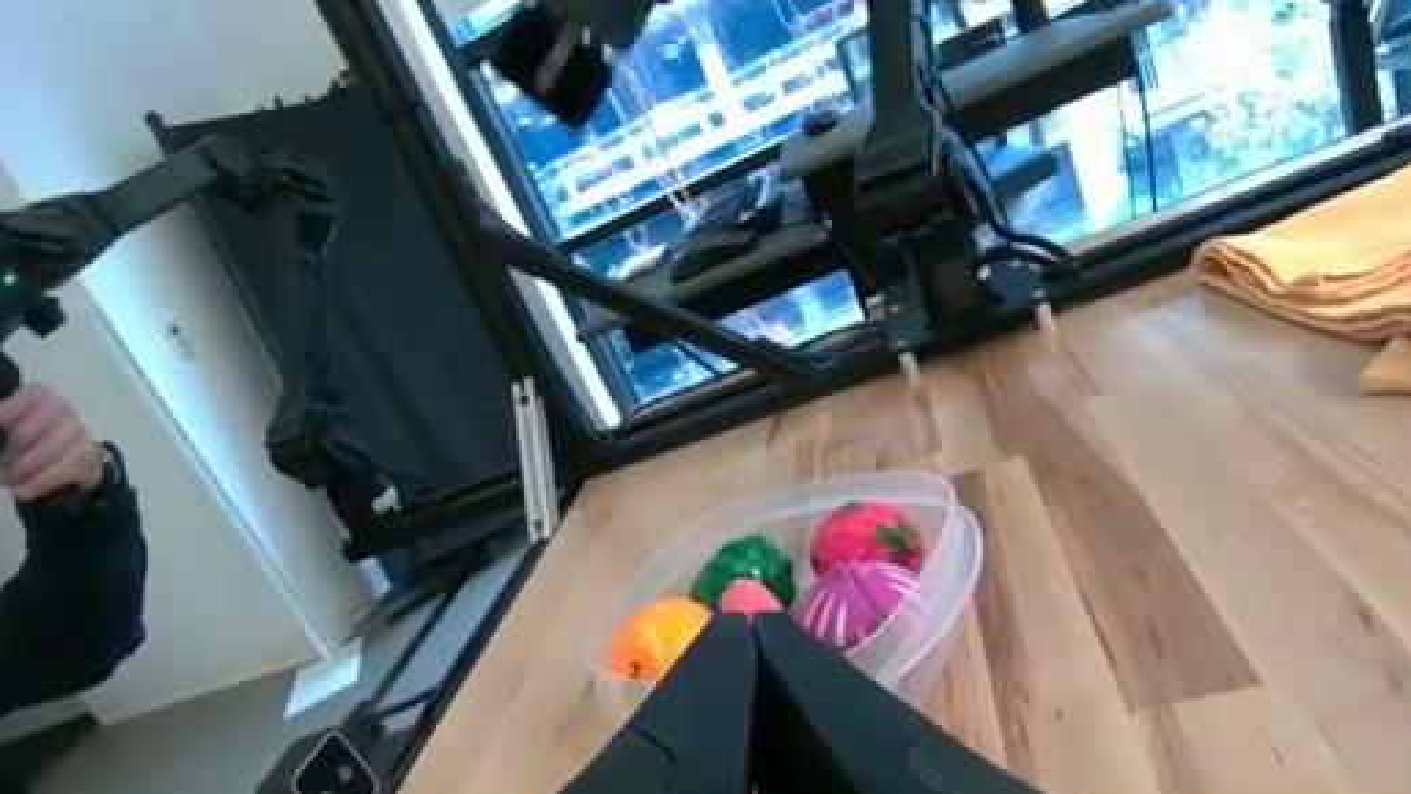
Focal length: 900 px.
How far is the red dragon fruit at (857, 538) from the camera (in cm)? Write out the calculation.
Physical size: about 4.9 cm
Edge pixels: (813, 538), (920, 538)
Size in pixels = 920 - 813 = 107 px
Distance = focal length * physical size / size in pixels = 900 * 4.9 / 107 = 41.2 cm
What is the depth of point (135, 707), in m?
3.65
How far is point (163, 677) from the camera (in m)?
3.58
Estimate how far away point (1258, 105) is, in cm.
307.3
